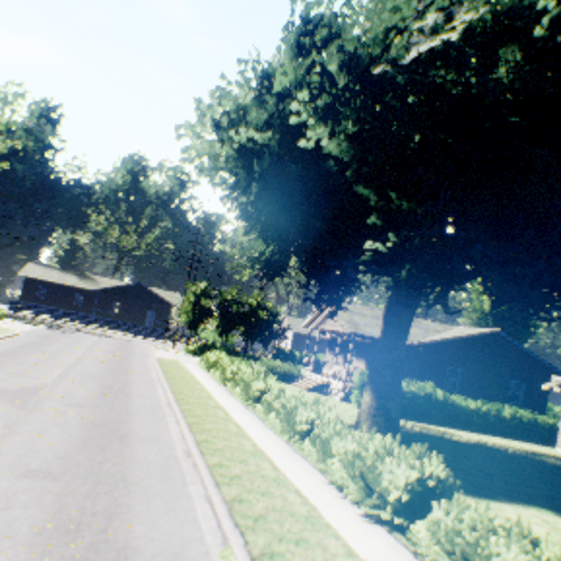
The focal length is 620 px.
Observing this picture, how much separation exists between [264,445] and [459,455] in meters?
10.9

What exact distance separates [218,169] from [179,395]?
30.7 ft

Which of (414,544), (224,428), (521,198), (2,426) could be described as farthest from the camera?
(224,428)

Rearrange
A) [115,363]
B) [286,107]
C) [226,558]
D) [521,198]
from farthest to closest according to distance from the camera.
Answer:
[115,363] → [286,107] → [521,198] → [226,558]

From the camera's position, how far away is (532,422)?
38.5 m

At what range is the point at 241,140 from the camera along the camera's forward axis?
23165 mm

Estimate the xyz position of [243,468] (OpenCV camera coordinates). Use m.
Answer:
(-0.83, 4.38, 14.49)

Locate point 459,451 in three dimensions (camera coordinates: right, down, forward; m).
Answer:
(7.76, 7.38, 26.65)

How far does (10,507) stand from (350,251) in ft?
48.7

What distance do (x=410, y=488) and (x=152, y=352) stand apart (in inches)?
1587

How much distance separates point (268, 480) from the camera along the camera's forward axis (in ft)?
45.4

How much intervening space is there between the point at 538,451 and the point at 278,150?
22.5 meters

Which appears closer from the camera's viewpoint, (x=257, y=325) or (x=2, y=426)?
(x=2, y=426)

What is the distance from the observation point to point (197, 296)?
5897 centimetres

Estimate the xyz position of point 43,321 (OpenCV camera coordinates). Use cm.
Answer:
(-2417, 418, 6445)

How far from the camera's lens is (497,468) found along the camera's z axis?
2368 centimetres

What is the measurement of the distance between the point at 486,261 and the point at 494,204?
2.19 m

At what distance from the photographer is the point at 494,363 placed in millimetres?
42563

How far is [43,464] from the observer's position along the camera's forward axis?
1191 centimetres

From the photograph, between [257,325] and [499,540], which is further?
[257,325]

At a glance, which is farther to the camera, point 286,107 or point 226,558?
point 286,107

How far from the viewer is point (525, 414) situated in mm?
38526

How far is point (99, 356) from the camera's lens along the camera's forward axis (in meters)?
37.4
